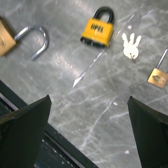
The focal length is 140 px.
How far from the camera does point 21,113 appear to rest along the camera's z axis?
10.2 centimetres

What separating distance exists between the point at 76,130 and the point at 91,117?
0.047 meters

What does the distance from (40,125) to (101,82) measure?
0.529 ft

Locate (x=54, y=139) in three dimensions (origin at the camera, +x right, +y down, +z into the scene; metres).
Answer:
(-0.067, 0.127, 0.318)

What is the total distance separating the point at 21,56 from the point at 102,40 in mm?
176

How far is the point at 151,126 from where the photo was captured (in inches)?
3.36

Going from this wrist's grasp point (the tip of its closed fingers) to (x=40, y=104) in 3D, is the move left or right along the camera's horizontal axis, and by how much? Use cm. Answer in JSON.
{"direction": "left", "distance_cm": 4.4}

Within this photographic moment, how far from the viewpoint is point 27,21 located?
27.7 centimetres

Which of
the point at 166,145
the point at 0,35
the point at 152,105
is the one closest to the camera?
the point at 166,145

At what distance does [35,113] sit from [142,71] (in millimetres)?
199

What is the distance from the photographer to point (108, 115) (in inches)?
10.76

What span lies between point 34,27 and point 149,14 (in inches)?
8.45

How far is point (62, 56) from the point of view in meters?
0.274

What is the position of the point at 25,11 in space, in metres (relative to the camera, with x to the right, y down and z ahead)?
(-0.114, -0.142, 0.274)

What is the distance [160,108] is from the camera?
9.73 inches

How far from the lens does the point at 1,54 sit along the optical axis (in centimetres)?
29.0

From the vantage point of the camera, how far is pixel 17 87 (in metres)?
0.311

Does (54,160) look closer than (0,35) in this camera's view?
No

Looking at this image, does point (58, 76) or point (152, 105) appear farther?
point (58, 76)

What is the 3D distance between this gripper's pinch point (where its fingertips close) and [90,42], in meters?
0.120

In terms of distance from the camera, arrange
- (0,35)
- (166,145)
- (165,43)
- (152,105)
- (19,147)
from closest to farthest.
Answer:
(166,145)
(19,147)
(165,43)
(152,105)
(0,35)

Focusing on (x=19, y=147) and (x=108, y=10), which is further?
(x=108, y=10)

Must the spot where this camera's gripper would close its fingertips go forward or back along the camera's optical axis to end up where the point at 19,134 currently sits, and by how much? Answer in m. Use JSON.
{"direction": "back", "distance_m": 0.055}

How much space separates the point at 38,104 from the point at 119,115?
187mm

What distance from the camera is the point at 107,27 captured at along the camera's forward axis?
0.219 meters

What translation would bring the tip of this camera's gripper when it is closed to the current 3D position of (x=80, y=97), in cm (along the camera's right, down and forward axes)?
(-1.2, 0.9, 13.1)

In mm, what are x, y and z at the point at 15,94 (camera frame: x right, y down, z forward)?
(-153, 24, 318)
